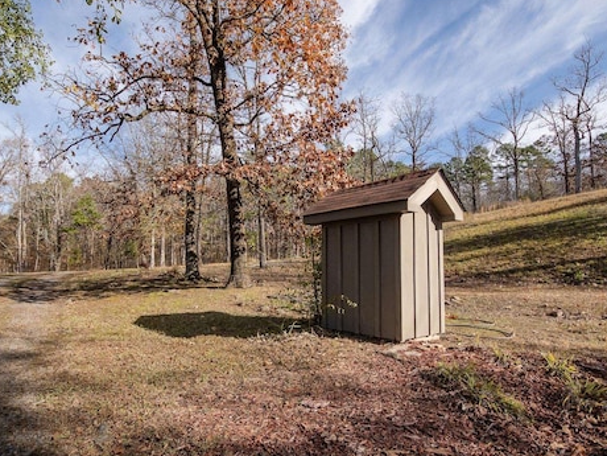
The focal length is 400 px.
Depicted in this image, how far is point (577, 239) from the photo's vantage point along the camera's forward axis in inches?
542

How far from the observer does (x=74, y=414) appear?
125 inches

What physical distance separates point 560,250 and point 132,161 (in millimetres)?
16244

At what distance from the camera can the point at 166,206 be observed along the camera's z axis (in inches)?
479

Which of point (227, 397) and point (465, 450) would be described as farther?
point (227, 397)

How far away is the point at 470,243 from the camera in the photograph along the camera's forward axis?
17460 millimetres

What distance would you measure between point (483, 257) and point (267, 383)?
13060 mm

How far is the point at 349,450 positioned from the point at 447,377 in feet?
4.69

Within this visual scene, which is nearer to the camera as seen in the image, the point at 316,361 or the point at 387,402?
the point at 387,402

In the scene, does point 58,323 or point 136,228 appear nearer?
point 58,323

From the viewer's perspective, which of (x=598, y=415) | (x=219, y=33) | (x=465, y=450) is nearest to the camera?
(x=465, y=450)

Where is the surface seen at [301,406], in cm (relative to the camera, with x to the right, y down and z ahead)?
(-2, 142, 321)

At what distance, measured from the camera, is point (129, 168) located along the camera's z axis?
49.3 ft

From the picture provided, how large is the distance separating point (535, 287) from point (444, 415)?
9.28 m

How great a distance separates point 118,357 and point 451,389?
12.2ft

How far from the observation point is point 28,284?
48.3 ft

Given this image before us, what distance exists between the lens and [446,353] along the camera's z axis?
433 centimetres

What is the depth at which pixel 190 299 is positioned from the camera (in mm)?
9089

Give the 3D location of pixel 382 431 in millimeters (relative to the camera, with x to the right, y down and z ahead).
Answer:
(532, 1387, 2759)

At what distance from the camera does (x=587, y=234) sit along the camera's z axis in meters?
14.0

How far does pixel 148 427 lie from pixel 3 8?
9448 millimetres

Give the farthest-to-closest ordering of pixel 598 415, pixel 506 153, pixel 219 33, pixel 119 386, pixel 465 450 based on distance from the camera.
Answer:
pixel 506 153 > pixel 219 33 > pixel 119 386 > pixel 598 415 > pixel 465 450

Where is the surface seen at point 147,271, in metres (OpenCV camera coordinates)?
(-6.59, 1.84, 16.68)
